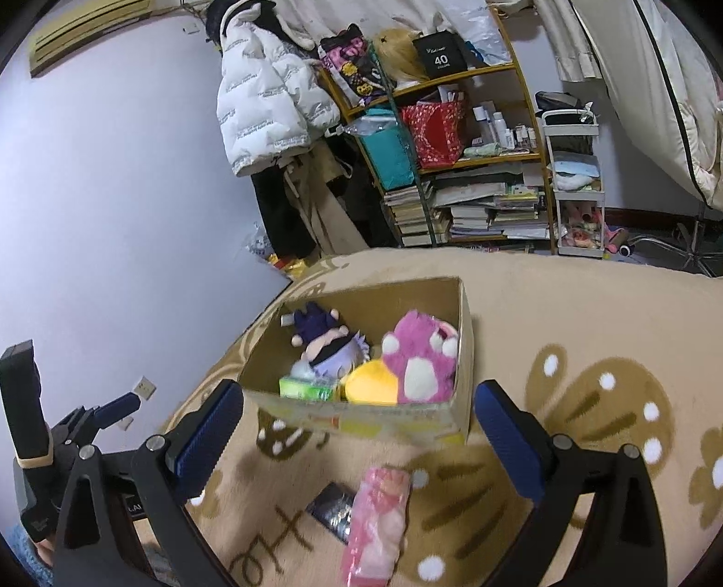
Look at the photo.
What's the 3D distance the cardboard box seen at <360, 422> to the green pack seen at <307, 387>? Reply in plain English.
~9.1 centimetres
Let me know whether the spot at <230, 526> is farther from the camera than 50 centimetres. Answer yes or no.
No
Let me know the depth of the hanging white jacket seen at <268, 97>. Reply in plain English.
The hanging white jacket seen at <268, 97> sits about 76.6 centimetres away.
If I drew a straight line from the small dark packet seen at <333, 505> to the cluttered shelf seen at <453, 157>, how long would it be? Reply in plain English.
About 106.2 centimetres, straight-line.
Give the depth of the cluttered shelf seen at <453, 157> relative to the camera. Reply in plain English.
92.4 centimetres, roughly.
